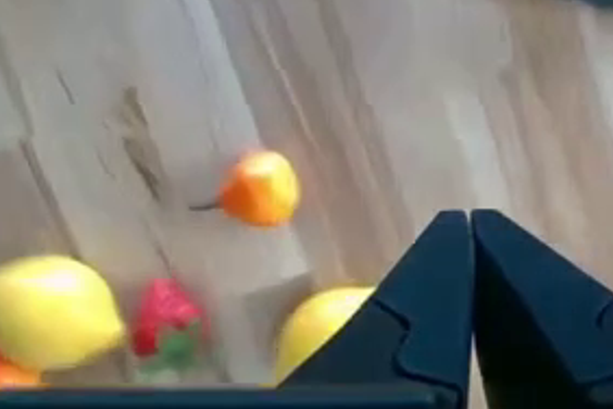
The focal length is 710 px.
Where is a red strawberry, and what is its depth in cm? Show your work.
Pixel: (168, 329)
Opposite edges: (157, 367), (183, 288)
Size in the image = sqrt((183 - 157)^2 + (367 - 288)^2) = 83 px
Real size: about 3.4 cm
Distance = focal length * real size / size in the image = 710 * 3.4 / 83 = 29.1 cm
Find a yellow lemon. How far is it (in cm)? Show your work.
Pixel: (42, 296)
Opposite edges: (27, 257), (67, 367)
Size in the image = sqrt((67 - 27)^2 + (367 - 257)^2) = 117 px
Real size: about 4.7 cm
Distance = focal length * real size / size in the image = 710 * 4.7 / 117 = 28.5 cm
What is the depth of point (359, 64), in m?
0.334
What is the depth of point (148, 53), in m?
0.316
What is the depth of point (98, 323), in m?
0.282
